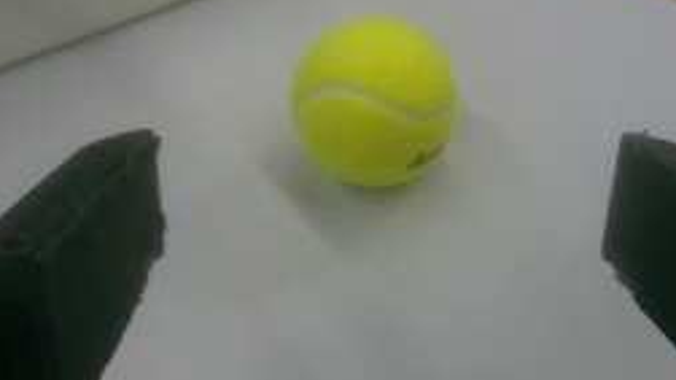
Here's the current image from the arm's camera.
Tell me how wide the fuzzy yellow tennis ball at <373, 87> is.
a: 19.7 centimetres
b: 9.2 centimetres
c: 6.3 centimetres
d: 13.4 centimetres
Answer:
c: 6.3 centimetres
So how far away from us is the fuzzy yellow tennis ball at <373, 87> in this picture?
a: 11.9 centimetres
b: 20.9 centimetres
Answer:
b: 20.9 centimetres
